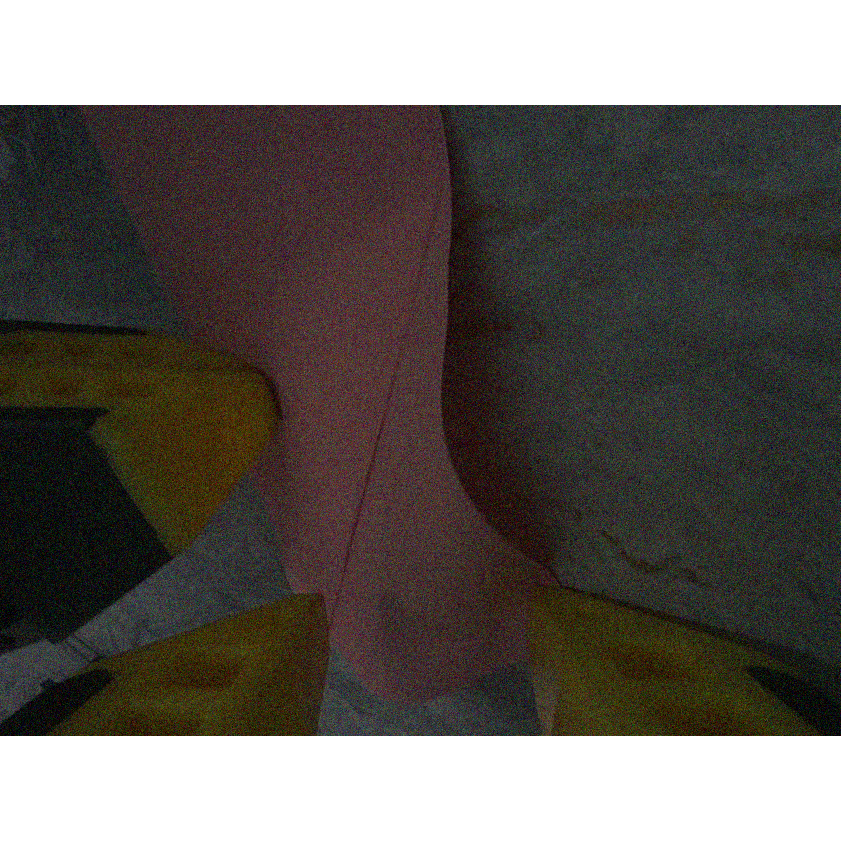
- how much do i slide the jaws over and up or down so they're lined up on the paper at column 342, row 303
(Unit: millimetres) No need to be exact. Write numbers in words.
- Left sixteen millimetres; up fifty millimetres.
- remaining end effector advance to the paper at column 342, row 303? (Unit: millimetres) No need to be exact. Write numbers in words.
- Twenty-nine millimetres.
